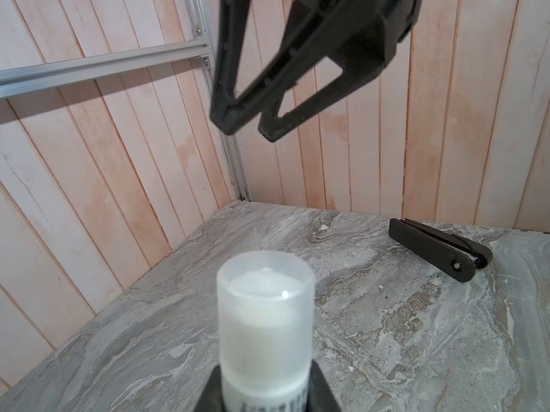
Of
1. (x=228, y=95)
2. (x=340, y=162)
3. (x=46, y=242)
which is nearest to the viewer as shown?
(x=228, y=95)

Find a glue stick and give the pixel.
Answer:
(264, 328)

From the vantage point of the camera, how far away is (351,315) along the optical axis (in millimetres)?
401

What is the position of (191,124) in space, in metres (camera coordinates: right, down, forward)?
(-0.213, -0.192, 0.701)

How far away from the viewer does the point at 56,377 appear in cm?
39.8

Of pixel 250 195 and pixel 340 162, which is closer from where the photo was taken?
pixel 340 162

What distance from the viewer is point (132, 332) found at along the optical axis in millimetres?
447

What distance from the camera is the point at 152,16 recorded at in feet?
1.948

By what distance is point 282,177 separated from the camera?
2.565 ft

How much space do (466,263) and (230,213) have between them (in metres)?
0.525

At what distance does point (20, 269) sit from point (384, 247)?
61.7 cm

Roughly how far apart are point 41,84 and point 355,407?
58.6 centimetres

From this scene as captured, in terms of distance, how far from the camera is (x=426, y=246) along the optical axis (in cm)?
46.3

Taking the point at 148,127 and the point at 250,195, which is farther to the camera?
the point at 250,195

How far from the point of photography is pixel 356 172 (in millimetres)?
675

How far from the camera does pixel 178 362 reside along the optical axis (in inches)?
15.11

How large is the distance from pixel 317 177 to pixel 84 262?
0.548 meters

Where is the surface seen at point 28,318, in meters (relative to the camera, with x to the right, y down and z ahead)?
(-0.405, 0.173, 0.426)
